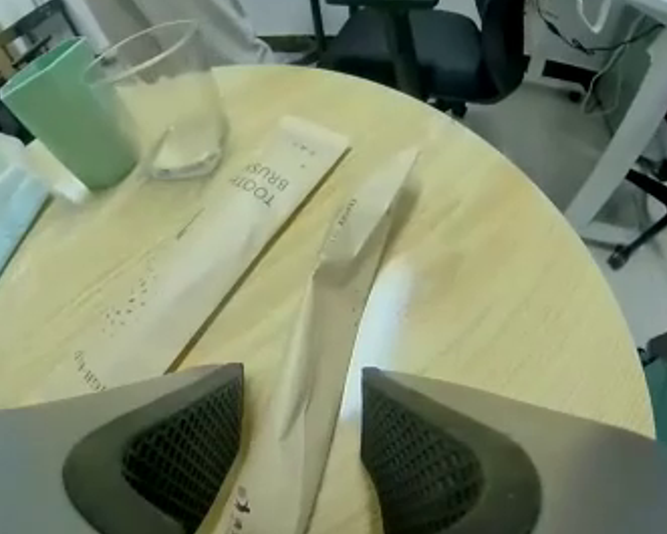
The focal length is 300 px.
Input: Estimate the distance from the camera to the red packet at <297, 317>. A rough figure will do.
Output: no red packet in this image
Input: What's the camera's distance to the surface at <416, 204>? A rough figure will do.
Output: about 17 cm
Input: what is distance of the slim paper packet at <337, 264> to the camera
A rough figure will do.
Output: about 15 cm
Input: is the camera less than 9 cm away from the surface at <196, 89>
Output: no
